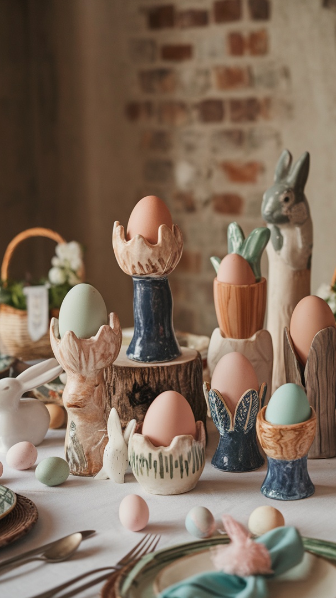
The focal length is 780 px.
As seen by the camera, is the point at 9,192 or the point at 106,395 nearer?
the point at 106,395

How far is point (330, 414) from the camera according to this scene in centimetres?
107

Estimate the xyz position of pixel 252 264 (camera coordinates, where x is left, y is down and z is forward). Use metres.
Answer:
(-0.13, -0.05, 1.20)

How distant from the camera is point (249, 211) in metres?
3.08

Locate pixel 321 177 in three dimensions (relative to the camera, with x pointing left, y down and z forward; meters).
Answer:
(-0.57, -0.45, 2.88)

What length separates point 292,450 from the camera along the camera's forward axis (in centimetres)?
93

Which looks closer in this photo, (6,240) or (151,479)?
(151,479)

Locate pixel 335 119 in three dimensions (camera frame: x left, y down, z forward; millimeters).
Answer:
(-603, -646, 2827)

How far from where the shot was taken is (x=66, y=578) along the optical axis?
0.77m

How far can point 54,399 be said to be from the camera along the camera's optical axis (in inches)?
52.1

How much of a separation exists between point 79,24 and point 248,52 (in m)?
0.82

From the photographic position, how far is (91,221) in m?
3.51

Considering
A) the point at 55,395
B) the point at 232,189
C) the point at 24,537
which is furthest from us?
the point at 232,189

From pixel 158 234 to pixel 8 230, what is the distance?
8.27 feet

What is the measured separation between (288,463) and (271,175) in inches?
86.1

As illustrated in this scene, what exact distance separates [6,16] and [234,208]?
4.36 ft

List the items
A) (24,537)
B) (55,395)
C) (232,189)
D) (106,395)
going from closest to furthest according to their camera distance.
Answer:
1. (24,537)
2. (106,395)
3. (55,395)
4. (232,189)

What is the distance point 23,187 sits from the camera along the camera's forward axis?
11.6 feet

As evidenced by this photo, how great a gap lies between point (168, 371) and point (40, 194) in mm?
2654

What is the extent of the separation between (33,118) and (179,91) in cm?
78

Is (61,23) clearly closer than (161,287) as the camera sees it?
No

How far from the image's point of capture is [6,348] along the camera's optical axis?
6.10 ft

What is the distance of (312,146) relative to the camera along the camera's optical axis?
2.90m
